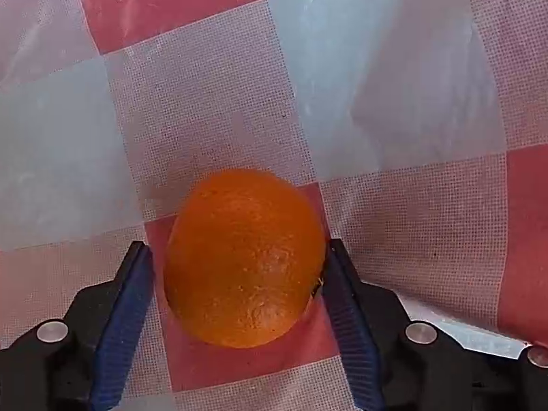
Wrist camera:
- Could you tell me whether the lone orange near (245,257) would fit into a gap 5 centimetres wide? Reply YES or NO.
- YES
